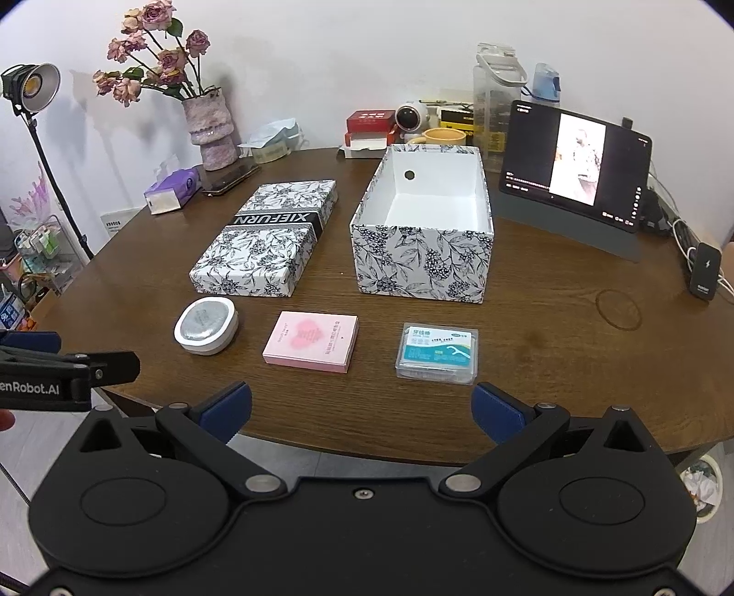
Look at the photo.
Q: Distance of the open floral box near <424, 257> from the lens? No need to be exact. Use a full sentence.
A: The range from the camera to the open floral box near <424, 257> is 367 millimetres.
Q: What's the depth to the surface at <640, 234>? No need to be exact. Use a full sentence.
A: The depth of the surface at <640, 234> is 468 millimetres.
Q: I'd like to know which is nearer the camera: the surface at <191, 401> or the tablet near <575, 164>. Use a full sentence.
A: In the comparison between the surface at <191, 401> and the tablet near <575, 164>, the closer to the camera is the surface at <191, 401>.
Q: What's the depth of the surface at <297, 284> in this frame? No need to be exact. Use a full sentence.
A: The surface at <297, 284> sits 458 millimetres from the camera.
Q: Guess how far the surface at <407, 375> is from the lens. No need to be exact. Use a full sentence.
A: From where the picture was taken, the surface at <407, 375> is about 333 millimetres away.
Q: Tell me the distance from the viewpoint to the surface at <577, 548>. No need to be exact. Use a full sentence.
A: Along the camera's viewing axis, the surface at <577, 548> is 34 millimetres out.
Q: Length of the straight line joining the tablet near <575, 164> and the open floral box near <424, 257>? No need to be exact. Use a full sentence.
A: The straight-line distance between the tablet near <575, 164> and the open floral box near <424, 257> is 397 millimetres.
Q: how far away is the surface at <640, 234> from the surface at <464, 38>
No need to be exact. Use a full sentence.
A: Measured in 3D, the distance from the surface at <464, 38> to the surface at <640, 234> is 575 millimetres.
